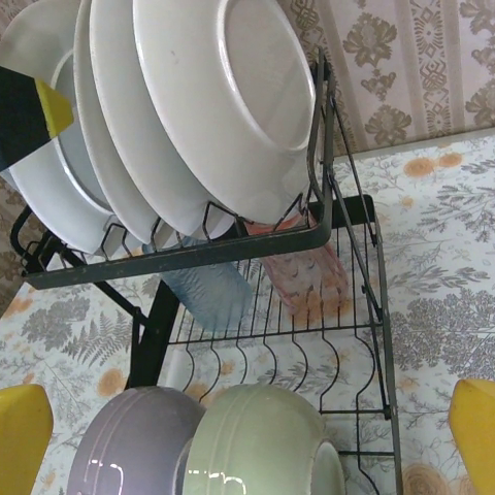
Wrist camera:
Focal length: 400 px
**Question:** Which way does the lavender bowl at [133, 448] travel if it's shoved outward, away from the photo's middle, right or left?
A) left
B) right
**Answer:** A

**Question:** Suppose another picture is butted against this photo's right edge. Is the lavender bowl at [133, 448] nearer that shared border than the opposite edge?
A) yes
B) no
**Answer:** B

